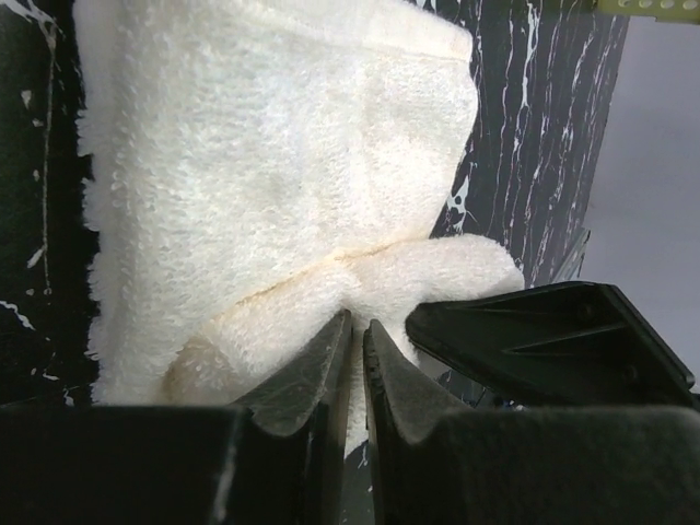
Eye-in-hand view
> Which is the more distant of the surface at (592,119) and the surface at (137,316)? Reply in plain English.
The surface at (592,119) is the more distant one.
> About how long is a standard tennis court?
About 23.8 metres (78 feet).
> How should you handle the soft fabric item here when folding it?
Pinch it gently by an edge or corner and move it slowly so that it doesn't bunch up or drag.
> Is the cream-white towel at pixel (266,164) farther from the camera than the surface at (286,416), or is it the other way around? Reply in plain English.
The cream-white towel at pixel (266,164) is deeper.
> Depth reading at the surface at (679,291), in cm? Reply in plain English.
It's roughly 72.1 centimetres from the lens.
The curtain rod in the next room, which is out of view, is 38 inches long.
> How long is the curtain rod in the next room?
The curtain rod in the next room is 38 inches long.
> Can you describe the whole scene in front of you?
A cream-white terry towel lies partly folded on a dark surface with white marble-like veins. Black gripper parts reach in from the bottom and right, close to the fold. A plain grey area is visible on the right, and a bit of a yellow-green object with holes shows at the top right.
